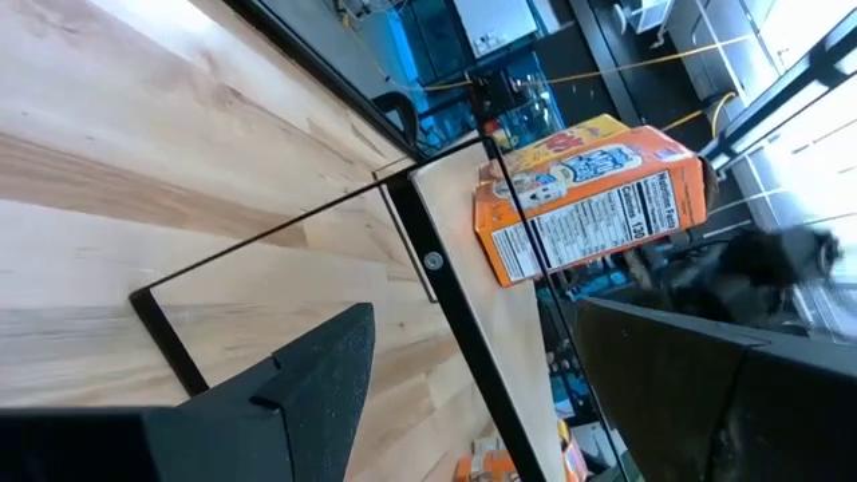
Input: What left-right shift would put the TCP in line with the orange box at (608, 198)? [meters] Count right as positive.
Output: 0.079
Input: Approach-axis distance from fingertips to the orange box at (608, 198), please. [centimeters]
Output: 11.9
